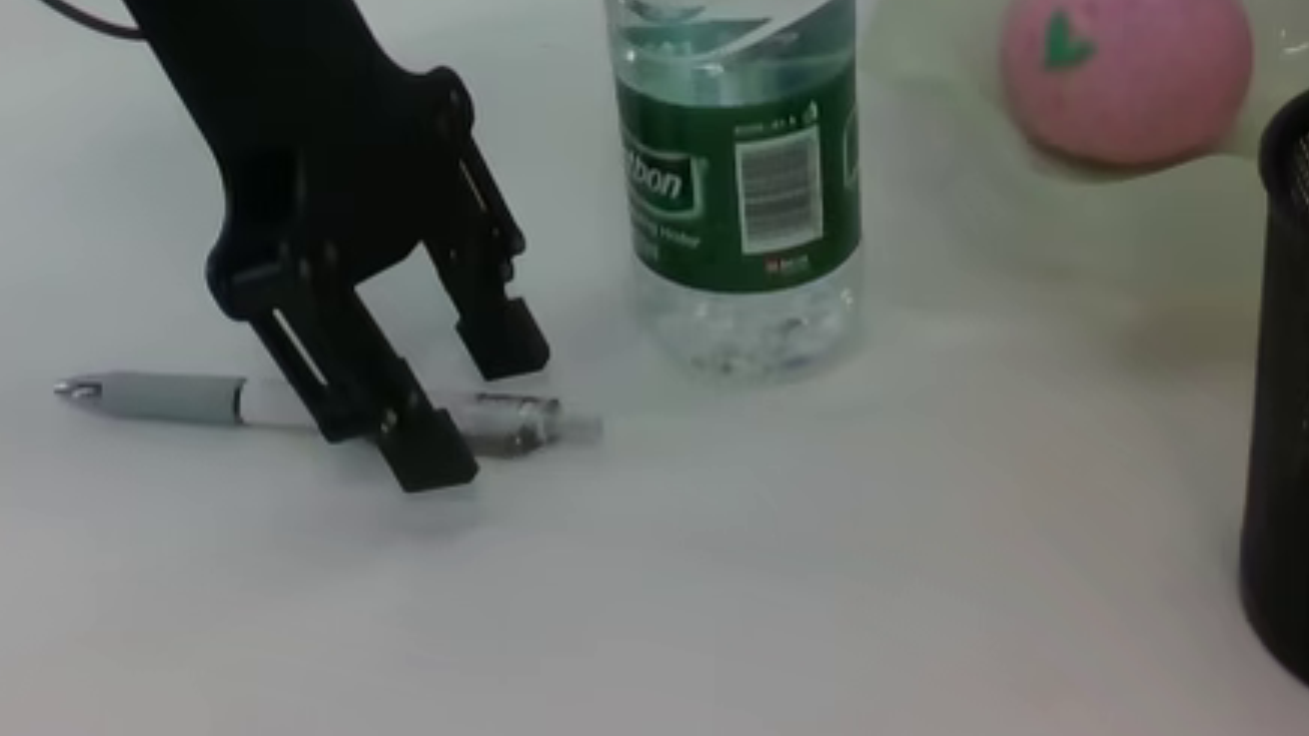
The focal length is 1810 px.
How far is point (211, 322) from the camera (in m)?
0.524
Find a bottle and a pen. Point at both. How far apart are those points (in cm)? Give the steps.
Bottle: pixel (734, 67), depth ≈ 42.1 cm
Pen: pixel (199, 401), depth ≈ 48.0 cm
Gap across the image ≈ 15.9 cm
Depth gap = 48.0 − 42.1 = 5.9 cm
Straight-line distance = √(gap across the image² + depth gap²) = √(15.9² + 5.9²) = 17.0 cm
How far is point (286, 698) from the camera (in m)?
0.390
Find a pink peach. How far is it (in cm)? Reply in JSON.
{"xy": [1121, 52], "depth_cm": 50.4}
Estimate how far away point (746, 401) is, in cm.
46.1
